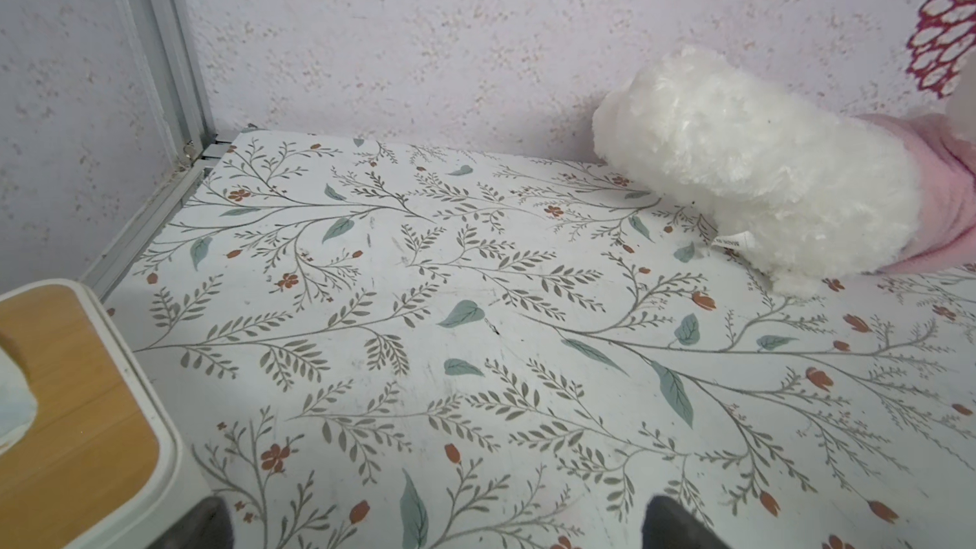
Are my finger tips less than 20 cm off from the white plush toy @ (881, 193)? Nope.
